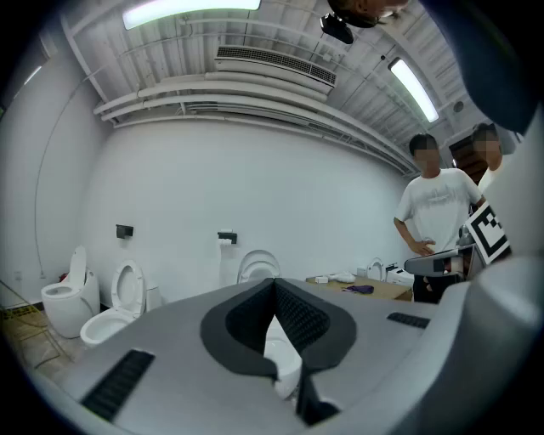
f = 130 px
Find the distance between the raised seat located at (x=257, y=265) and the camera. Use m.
0.99
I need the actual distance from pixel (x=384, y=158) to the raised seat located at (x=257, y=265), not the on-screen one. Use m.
2.79
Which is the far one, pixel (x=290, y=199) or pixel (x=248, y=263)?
pixel (x=290, y=199)
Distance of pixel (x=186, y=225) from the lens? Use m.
1.08
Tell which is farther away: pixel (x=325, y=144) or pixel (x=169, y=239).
pixel (x=325, y=144)
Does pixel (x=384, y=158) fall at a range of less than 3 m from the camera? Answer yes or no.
Yes
